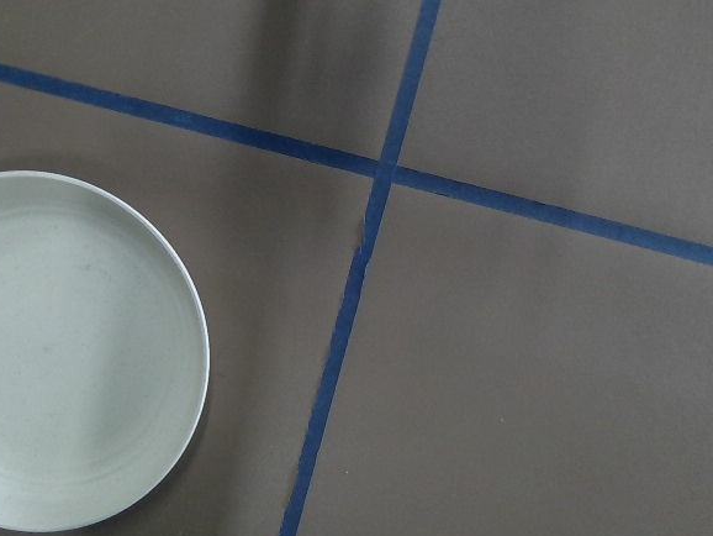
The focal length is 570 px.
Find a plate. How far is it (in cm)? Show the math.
Location: (67, 336)
Edges: (65, 177), (65, 529)
Size in the image = 529 − 177 = 352 px
Real size ≈ 20.1 cm
Distance = focal length × real size / size in the image = 570 × 20.1 / 352 = 32.5 cm
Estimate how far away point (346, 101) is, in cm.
32.4
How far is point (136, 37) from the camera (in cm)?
32.6
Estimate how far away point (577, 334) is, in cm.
33.0
